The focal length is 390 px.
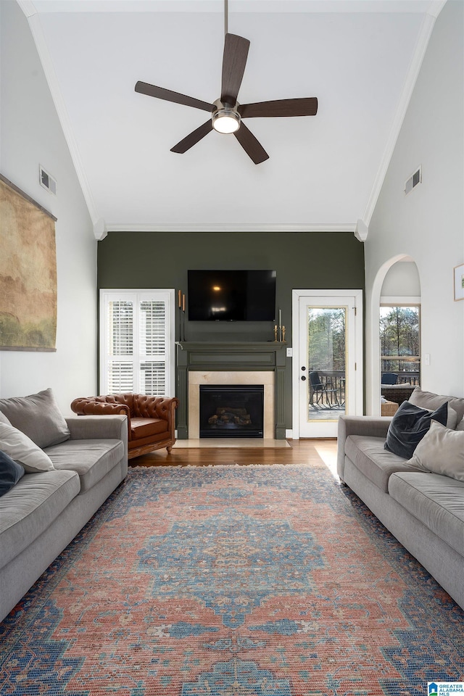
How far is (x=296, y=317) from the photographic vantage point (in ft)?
18.4

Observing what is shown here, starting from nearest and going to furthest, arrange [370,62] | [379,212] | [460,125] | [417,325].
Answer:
[460,125] < [370,62] < [379,212] < [417,325]

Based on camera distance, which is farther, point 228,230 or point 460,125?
point 228,230

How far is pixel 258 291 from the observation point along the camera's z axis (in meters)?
5.46

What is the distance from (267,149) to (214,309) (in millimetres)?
2090

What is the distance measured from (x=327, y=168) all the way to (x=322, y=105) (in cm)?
81

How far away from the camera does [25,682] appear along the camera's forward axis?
146cm

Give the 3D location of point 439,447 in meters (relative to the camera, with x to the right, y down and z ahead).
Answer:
(1.32, 0.64, 2.51)

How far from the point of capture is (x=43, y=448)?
3.13 m

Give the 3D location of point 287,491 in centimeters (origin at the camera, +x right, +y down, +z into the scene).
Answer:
(49, 126, 345)

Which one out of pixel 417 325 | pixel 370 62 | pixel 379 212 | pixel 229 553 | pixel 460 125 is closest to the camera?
pixel 229 553

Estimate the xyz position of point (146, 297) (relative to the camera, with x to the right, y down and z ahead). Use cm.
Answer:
(-121, -71, 557)

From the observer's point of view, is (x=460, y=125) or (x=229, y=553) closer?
(x=229, y=553)

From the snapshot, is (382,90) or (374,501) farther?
(382,90)

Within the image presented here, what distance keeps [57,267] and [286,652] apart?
3.96 metres

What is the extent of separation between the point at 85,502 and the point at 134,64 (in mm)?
3967

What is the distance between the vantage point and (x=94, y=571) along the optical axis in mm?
2217

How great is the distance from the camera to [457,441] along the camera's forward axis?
244 cm

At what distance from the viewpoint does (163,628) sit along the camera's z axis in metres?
1.75

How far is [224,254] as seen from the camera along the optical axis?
561 cm

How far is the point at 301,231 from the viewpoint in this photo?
18.4 ft

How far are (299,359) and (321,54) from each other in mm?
3489

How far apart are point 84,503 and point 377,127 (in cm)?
467
